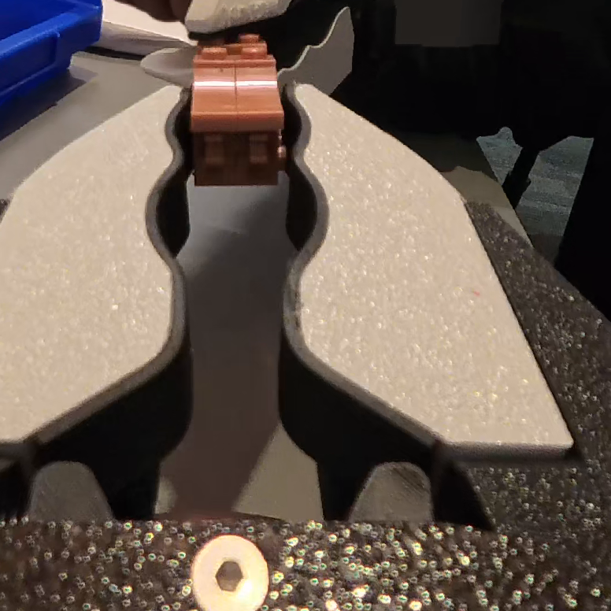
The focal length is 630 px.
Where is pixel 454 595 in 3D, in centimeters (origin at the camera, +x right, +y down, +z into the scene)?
(1.1, 2.1, 5.7)

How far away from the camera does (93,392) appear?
69 mm

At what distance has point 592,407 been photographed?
0.243 ft

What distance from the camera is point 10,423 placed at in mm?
66

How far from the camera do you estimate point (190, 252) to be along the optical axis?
318mm

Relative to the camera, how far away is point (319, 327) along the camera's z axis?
0.078 metres

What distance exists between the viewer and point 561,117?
1.368 ft

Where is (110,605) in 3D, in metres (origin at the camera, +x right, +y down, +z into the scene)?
(-0.015, 0.021, 0.053)

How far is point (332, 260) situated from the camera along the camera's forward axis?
0.085 metres

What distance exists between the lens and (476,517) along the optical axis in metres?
0.067

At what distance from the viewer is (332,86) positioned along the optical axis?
19.1 centimetres
